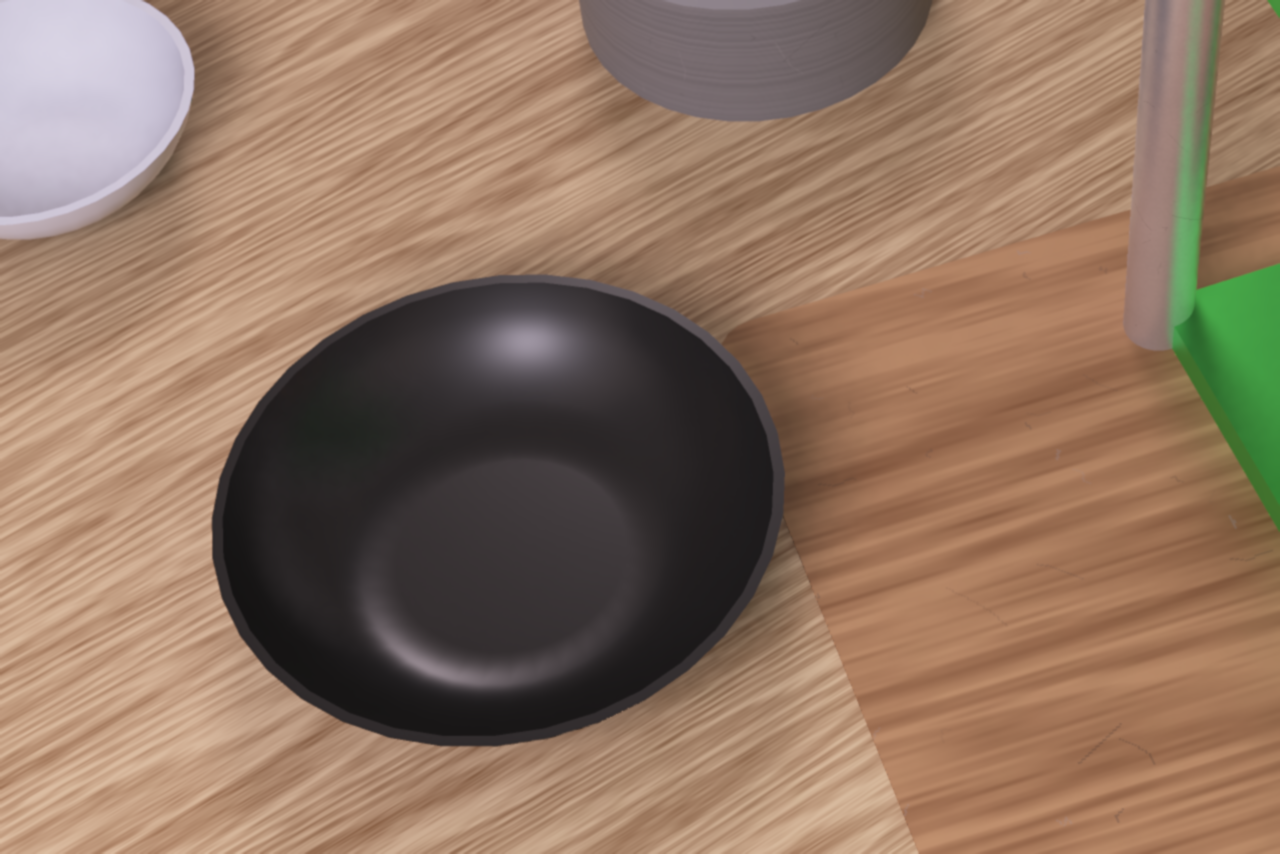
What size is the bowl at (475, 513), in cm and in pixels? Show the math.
True size ≈ 15.4 cm
Edge pixels: (212, 554), (783, 467)
Size in pixels = √((783 − 212)² + (554 − 467)²) = 578 px
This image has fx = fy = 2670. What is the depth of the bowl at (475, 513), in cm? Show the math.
Depth = focal length × true size / size in pixels = 2670 × 15.4 / 578 = 71.1 cm
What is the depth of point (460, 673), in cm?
71.2
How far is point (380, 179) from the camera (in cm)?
82.9
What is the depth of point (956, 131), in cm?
81.7
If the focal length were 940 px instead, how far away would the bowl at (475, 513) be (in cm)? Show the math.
Depth = focal length × true size / size in pixels = 940 × 15.4 / 578 = 25.0 cm
